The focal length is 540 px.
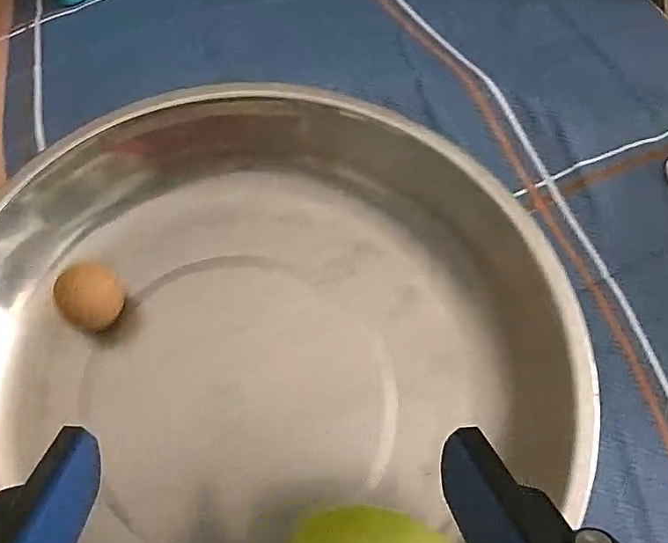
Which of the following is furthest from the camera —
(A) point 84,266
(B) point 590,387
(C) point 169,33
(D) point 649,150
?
(C) point 169,33

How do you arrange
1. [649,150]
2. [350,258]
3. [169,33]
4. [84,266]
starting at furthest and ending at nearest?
[169,33], [649,150], [350,258], [84,266]

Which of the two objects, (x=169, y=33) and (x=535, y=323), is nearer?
(x=535, y=323)

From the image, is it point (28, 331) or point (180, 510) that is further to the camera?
point (28, 331)

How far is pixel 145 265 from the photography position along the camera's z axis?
0.661ft

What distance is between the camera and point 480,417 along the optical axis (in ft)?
0.575

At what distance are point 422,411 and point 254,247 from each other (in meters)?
0.087

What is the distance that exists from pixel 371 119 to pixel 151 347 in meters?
0.117

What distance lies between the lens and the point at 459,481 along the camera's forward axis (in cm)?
9.9

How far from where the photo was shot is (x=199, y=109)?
0.200 meters

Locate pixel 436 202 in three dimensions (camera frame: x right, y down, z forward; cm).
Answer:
(3.8, -2.5, 19.4)

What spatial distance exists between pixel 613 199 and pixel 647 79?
98mm

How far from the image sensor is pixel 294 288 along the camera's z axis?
0.655 feet

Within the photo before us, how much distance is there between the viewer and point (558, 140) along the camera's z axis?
0.734ft

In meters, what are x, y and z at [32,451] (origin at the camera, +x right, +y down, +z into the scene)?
(-0.109, 0.066, 0.168)

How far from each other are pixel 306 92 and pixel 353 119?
0.070 ft

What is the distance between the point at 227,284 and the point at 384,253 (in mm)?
60

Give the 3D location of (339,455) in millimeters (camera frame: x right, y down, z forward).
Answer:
(3, 61, 173)

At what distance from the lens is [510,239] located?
17.7 cm

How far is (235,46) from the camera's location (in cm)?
24.8

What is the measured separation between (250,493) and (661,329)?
0.564 feet

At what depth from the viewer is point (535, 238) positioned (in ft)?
0.567
